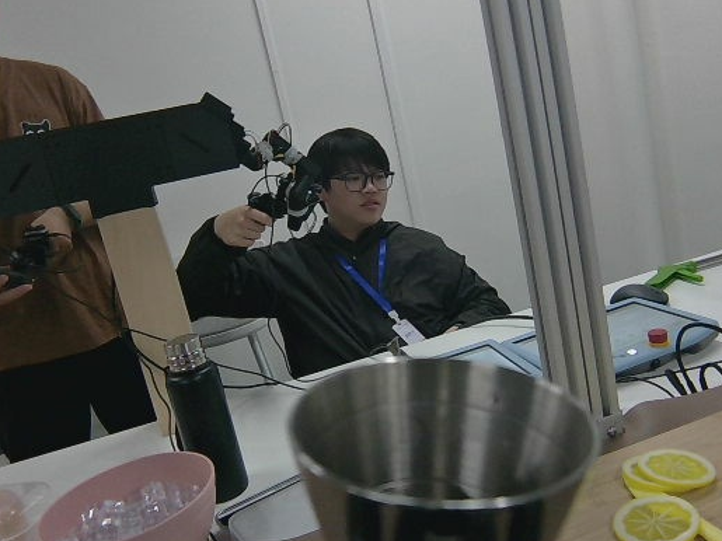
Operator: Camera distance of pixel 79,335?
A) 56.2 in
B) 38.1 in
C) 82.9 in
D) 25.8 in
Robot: A
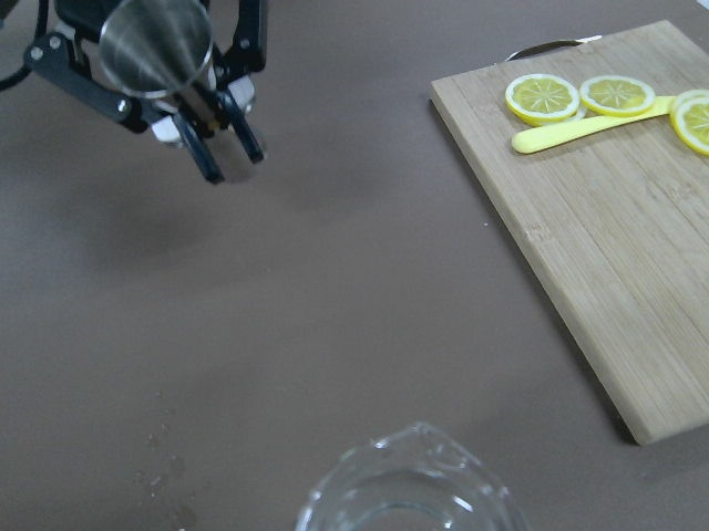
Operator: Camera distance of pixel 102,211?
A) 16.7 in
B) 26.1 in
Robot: A
